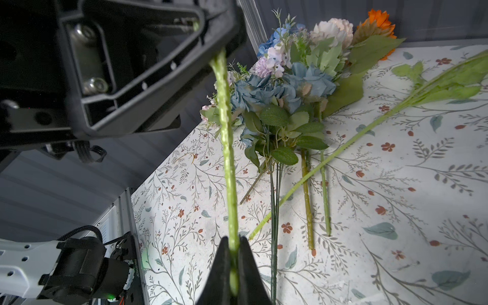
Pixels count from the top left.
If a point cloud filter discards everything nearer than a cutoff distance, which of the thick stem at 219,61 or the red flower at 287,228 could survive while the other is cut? The red flower.
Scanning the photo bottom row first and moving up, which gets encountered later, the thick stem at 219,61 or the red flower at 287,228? The thick stem.
